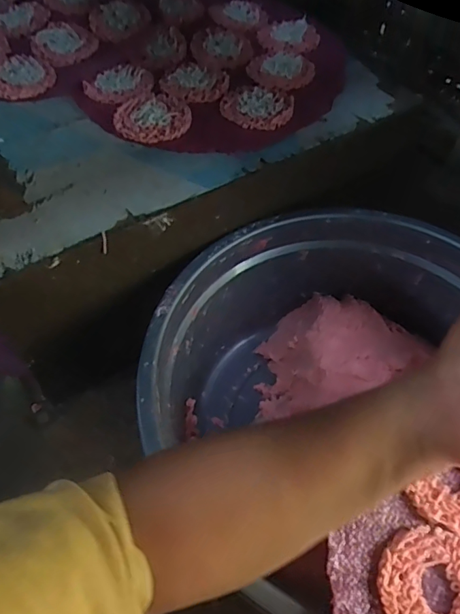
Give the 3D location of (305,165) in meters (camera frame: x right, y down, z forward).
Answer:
(0.081, -0.150, 0.516)

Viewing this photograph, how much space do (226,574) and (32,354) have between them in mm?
319

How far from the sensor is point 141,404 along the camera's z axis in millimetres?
412

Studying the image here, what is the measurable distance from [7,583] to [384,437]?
18.7 centimetres

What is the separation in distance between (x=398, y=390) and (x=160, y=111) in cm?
39.4

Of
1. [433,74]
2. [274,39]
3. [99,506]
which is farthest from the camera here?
[433,74]

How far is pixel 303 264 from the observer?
1.936 ft

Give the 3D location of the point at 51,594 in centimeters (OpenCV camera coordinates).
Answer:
(-7.2, 11.5, 19.5)

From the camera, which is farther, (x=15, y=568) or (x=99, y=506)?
(x=99, y=506)

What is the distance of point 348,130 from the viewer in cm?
52.6

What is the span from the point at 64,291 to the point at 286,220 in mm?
247

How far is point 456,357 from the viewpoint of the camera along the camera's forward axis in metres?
0.254

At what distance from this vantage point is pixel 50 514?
233mm

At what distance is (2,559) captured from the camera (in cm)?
20.0

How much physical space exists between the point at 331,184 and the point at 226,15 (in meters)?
0.279

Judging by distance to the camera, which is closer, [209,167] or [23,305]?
[23,305]

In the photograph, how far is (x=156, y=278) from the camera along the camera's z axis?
1.693 ft

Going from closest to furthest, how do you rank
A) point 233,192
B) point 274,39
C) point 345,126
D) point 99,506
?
point 99,506 → point 233,192 → point 345,126 → point 274,39

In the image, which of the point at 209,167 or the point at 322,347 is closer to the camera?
the point at 209,167

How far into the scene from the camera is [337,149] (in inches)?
20.77

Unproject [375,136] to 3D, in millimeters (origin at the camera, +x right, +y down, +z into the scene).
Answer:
(163, -191, 544)

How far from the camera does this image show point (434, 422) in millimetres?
257

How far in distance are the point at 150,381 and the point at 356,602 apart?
0.223m
